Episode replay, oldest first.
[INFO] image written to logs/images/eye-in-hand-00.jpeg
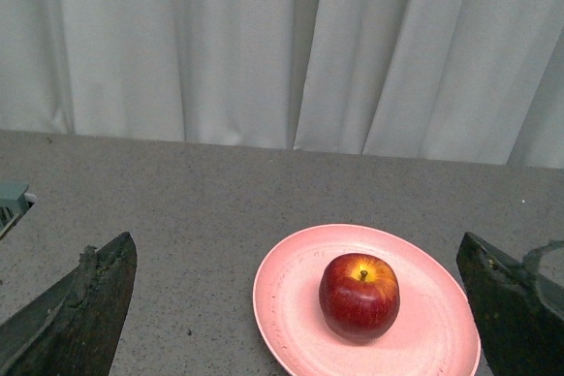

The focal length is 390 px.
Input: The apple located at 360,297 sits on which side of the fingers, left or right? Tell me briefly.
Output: Right!
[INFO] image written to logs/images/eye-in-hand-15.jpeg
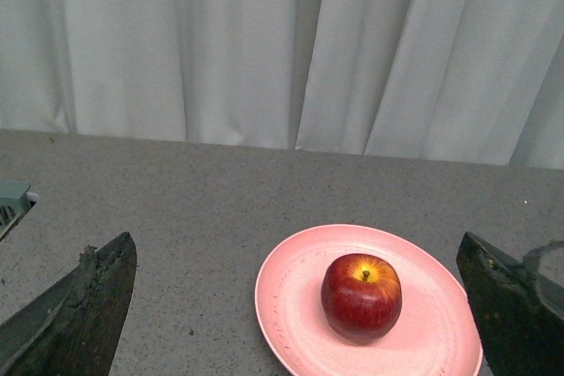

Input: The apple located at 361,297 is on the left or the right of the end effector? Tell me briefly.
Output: Right!
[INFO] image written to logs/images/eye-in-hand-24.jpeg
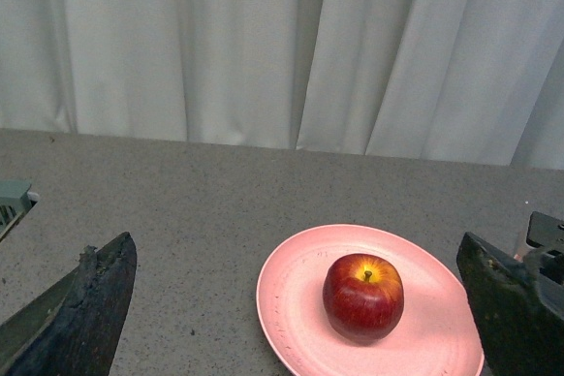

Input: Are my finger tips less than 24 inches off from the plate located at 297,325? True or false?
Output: true
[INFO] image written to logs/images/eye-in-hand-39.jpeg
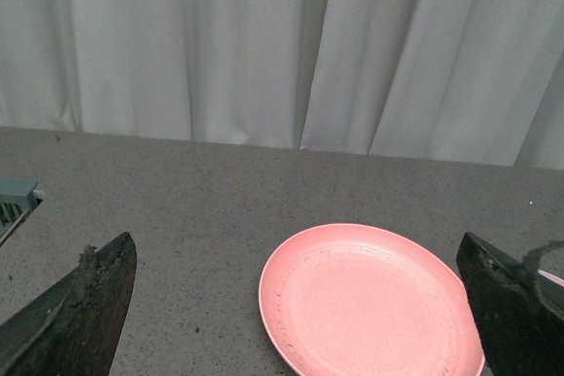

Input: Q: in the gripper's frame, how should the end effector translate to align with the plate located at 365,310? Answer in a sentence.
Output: Move 4.2 inches right and 10.5 inches down to align with the plate located at 365,310.
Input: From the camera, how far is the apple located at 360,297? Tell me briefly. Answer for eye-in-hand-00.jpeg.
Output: Roughly 13.8 inches from the viewpoint.
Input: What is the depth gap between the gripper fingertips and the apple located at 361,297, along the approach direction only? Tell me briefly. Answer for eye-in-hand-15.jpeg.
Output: About 6.6 inches.
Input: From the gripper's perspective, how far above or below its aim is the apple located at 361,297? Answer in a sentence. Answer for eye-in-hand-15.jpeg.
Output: Move 8.1 inches down.
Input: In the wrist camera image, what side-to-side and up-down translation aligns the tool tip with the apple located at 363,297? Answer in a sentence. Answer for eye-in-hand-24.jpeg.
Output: 3.4 inches right and 8.1 inches down should do it.
